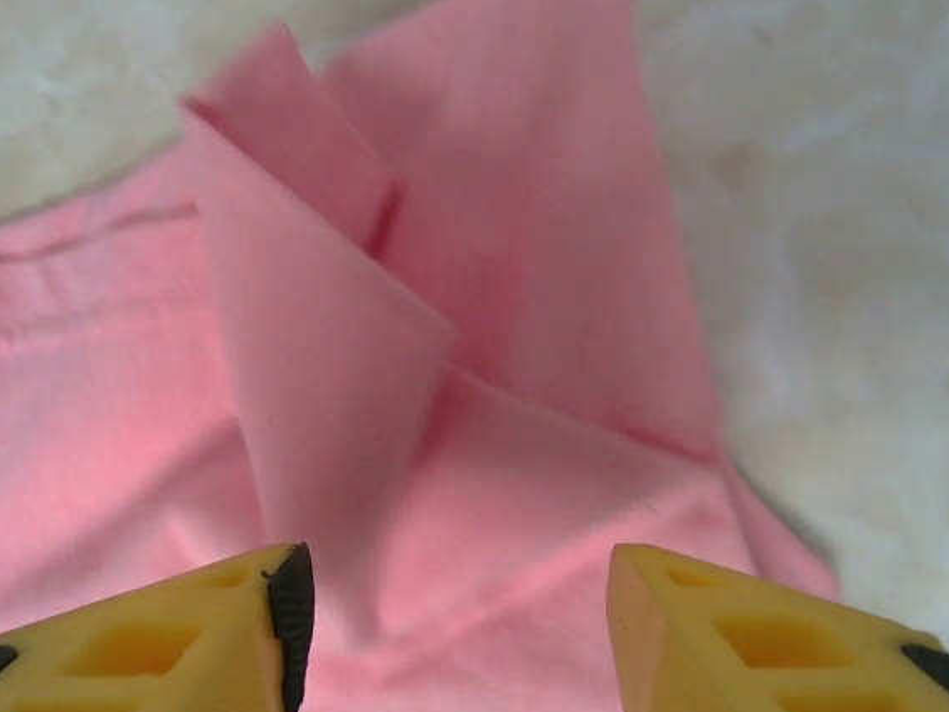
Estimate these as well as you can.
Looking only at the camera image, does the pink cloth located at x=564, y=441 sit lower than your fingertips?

No.

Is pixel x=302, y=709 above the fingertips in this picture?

No.

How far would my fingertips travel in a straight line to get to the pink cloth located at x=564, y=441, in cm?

Around 6.2 cm to the pink cloth located at x=564, y=441.

